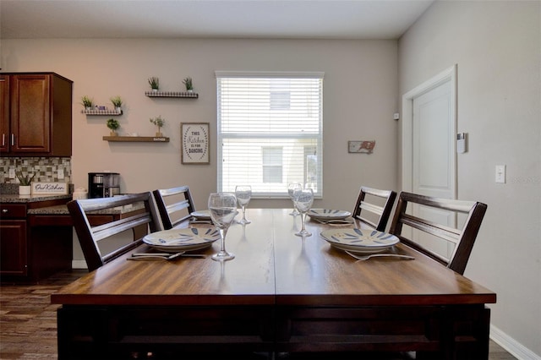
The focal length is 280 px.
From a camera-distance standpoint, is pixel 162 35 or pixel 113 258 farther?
pixel 162 35

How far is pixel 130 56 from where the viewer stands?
132 inches

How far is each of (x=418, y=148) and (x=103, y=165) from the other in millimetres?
3624

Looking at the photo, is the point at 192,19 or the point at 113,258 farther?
the point at 192,19

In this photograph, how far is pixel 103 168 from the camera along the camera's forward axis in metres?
3.37

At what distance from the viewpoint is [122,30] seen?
3166 mm

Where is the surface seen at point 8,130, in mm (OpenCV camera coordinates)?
(-2830, -533, 3047)

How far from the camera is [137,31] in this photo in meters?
3.20

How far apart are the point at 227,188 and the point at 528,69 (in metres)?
2.80

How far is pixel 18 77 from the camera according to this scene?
9.91 feet

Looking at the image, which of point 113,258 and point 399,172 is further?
point 399,172

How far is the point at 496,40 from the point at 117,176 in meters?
3.73

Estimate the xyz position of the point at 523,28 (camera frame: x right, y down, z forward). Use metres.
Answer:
(1.52, -0.91, 1.70)

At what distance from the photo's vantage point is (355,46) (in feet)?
11.1

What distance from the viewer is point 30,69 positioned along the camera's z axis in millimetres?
3340

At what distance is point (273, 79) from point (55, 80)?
241cm

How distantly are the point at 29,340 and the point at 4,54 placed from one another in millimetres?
3312

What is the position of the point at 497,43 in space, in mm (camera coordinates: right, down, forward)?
(1524, -917, 1897)

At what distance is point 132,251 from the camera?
104 centimetres

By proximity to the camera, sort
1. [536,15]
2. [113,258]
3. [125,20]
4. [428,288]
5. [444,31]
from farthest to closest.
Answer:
[125,20]
[444,31]
[536,15]
[113,258]
[428,288]

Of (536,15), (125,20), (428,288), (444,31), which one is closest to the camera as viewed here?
(428,288)

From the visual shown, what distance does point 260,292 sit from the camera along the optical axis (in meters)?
0.67

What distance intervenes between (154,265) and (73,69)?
3544 mm
